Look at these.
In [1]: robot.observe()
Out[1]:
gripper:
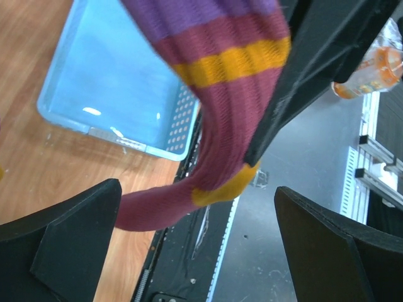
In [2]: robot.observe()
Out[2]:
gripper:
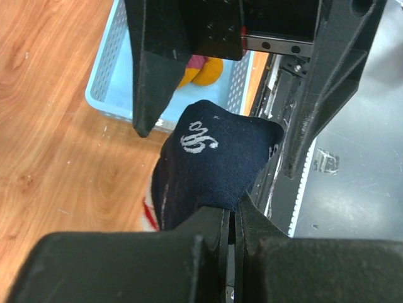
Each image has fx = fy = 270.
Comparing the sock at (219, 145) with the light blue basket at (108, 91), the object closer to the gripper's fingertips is the sock.
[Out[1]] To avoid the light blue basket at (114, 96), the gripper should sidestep right.
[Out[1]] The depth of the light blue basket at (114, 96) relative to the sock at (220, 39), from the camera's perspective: farther.
